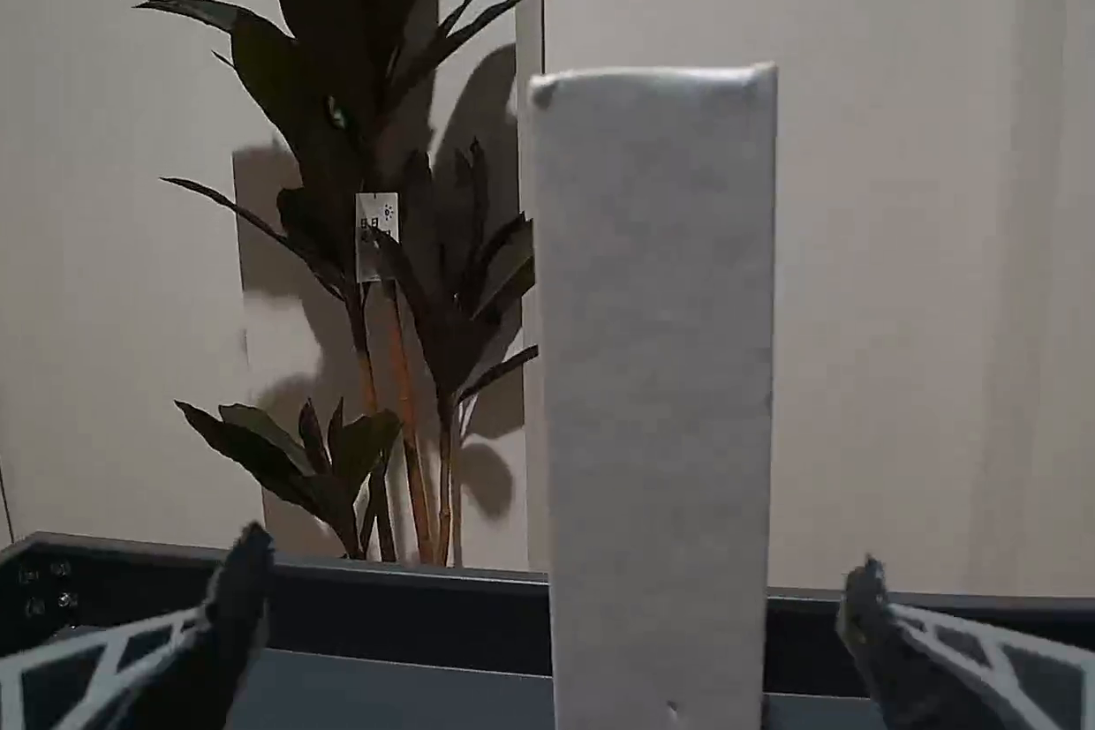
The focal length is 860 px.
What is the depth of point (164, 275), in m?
1.655
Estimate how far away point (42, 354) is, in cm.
175.4
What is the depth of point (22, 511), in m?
1.866
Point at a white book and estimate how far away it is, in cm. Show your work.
Position in the image: (662, 600)
Edges: (550, 614), (766, 614)
Apparent size = 766 - 550 = 216 px
True size ≈ 3.9 cm
Depth = focal length × true size / apparent size = 860 × 3.9 / 216 = 15.5 cm
